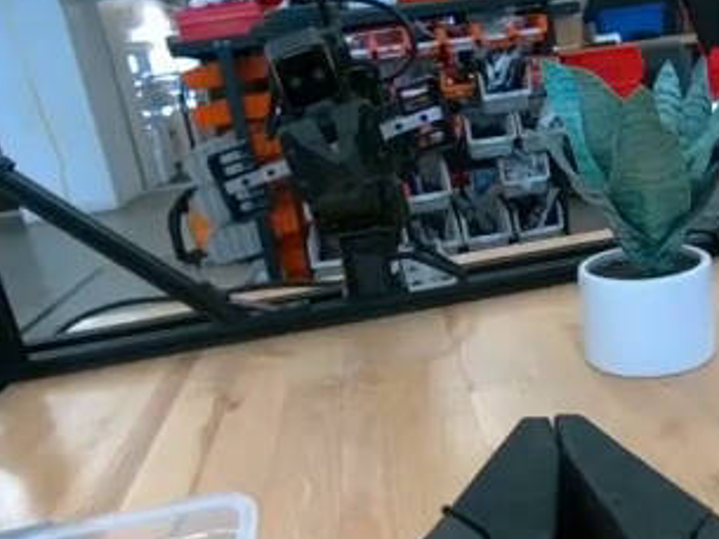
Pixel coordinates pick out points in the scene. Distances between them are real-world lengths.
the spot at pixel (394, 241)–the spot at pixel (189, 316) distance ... 21.3 cm
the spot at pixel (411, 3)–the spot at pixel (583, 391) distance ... 185.3 cm
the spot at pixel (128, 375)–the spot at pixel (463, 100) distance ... 168.2 cm
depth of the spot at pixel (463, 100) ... 220.0 cm
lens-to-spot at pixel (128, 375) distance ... 70.4 cm
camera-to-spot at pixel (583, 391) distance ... 49.8 cm
